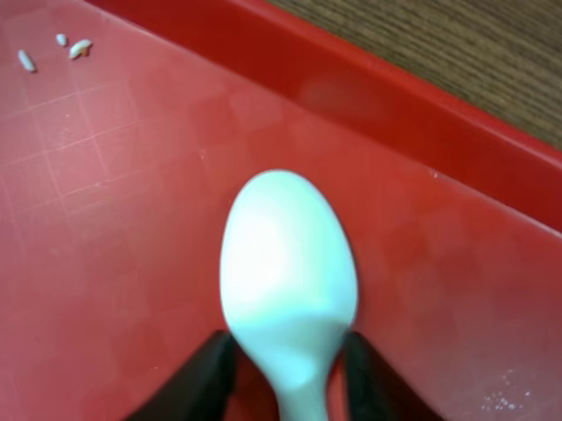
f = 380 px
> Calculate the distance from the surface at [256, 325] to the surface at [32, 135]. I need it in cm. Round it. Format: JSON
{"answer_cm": 8}
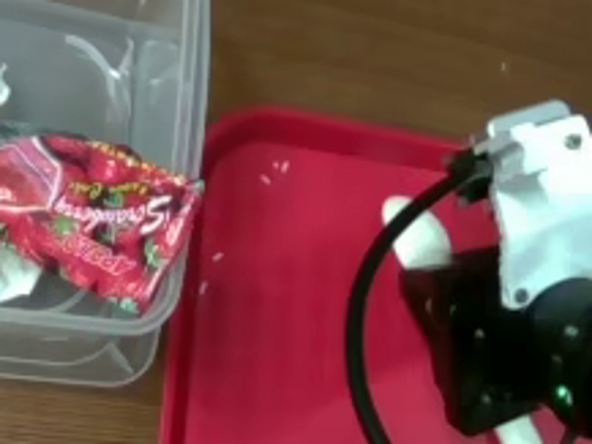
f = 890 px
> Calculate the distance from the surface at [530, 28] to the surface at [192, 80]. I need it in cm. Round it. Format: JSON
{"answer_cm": 29}
